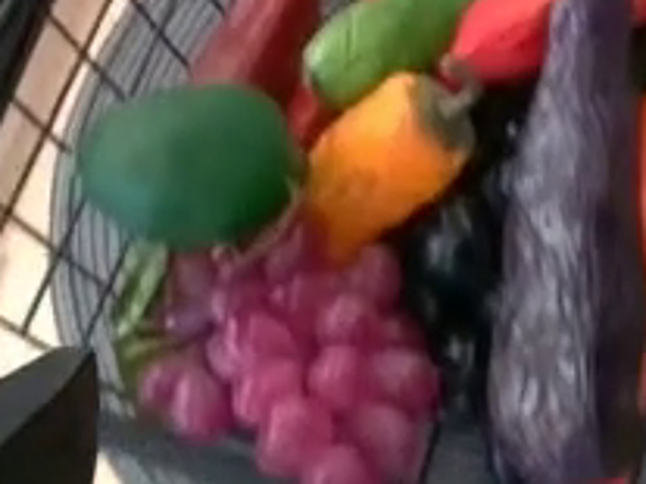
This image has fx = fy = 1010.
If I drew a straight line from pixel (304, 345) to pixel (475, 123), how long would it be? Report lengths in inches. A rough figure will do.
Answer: 3 in
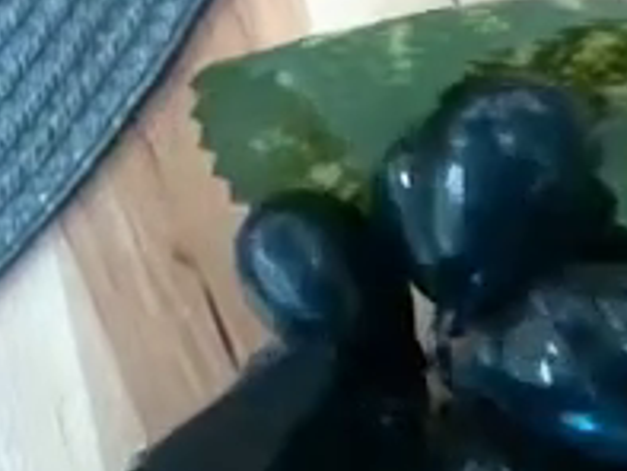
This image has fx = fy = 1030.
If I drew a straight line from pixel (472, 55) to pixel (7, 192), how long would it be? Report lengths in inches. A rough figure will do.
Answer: 3 in
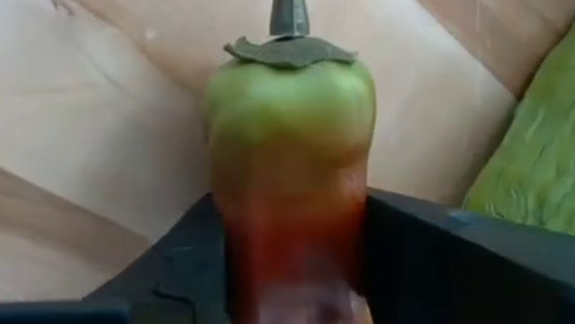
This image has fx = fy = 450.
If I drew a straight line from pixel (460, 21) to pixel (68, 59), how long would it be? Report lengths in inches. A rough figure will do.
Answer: 4 in
